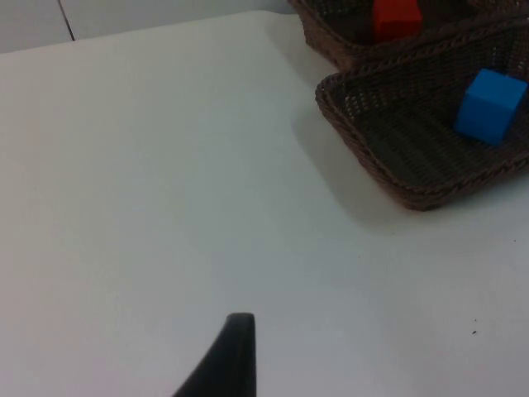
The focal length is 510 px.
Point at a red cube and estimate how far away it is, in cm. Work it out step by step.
Position in the image: (397, 18)
Edge pixels: (374, 21), (421, 21)
Size in the image = 421 − 374 = 47 px
Real size ≈ 5.5 cm
Depth = focal length × real size / size in the image = 510 × 5.5 / 47 = 59.7 cm
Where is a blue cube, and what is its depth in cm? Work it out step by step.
Position in the image: (493, 97)
Edge pixels: (476, 138), (502, 75)
Size in the image = √((502 − 476)² + (138 − 75)²) = 68 px
Real size ≈ 6.8 cm
Depth = focal length × real size / size in the image = 510 × 6.8 / 68 = 51.0 cm
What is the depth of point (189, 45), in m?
0.704
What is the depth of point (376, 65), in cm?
55.0
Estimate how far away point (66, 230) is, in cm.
50.3
